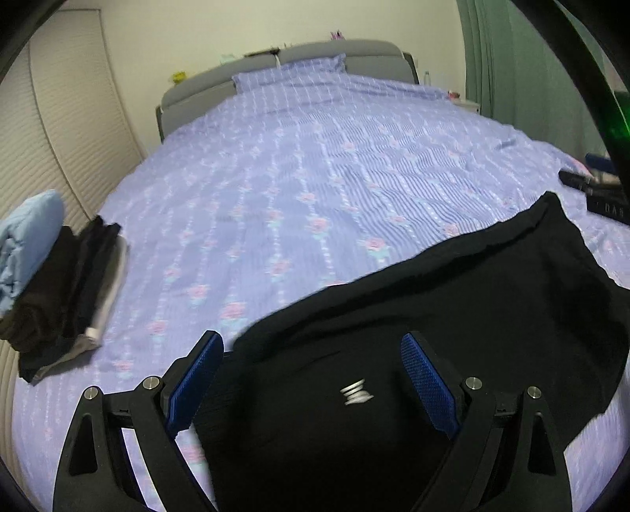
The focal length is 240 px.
Input: The surface at (147,294) is how far from the camera? Roughly is fine.
Output: 27 cm
Input: The surface at (432,270) is how far from the camera? Roughly is fine.
Output: 19 cm
Input: The surface at (332,297) is how far from the camera? Roughly is fine.
Output: 18 cm
Input: The surface at (208,88) is how far from the camera? Roughly is fine.
Output: 120 cm
